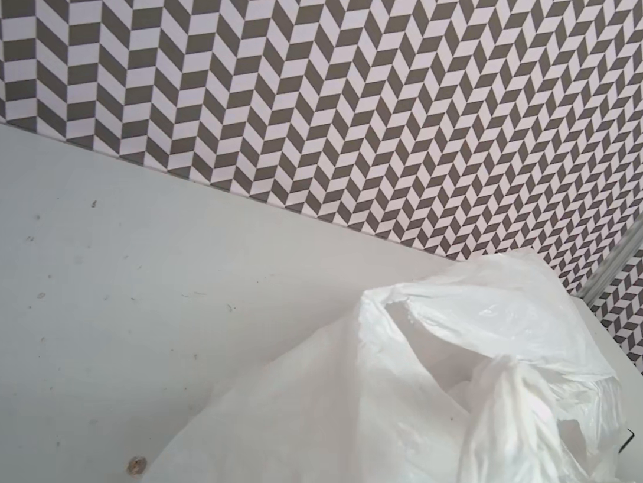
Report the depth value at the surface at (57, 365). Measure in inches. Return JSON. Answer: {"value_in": 13}
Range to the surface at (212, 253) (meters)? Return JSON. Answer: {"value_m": 0.48}
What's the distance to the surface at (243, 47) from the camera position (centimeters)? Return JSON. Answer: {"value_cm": 54}
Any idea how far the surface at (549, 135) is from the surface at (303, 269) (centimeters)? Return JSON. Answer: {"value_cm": 47}
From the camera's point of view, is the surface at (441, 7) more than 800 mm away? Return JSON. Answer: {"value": false}
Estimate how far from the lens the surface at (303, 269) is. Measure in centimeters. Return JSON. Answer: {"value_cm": 51}
